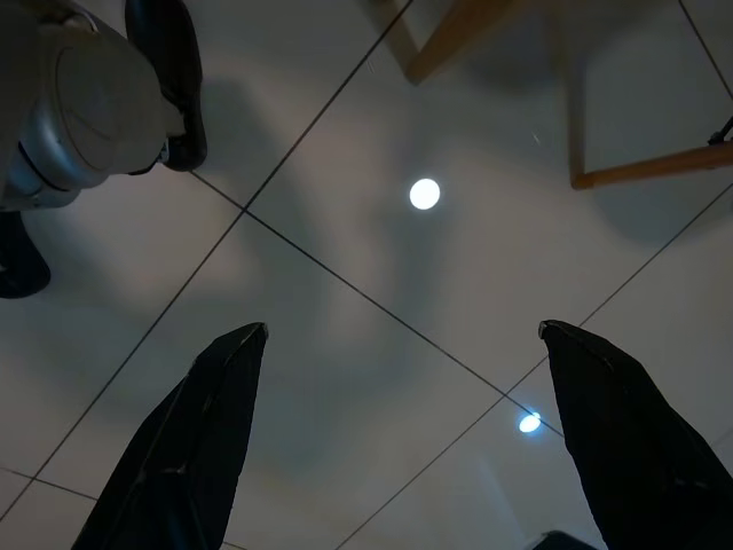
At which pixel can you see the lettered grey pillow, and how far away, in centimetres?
The camera can't see the lettered grey pillow from here.
Say the depth of the spot at pixel <13, 196>. [centimetres] Roughly is fine. Tell me briefly.
21 cm or so.
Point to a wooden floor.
The camera can't see the wooden floor from here.
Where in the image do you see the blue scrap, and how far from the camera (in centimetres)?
I don't see any blue scrap in this image.
what is distance between the spot at pixel <104, 170> and the spot at pixel <46, 485>
[centimetres] Roughly is fine. Tell me briefly.
About 72 cm apart.
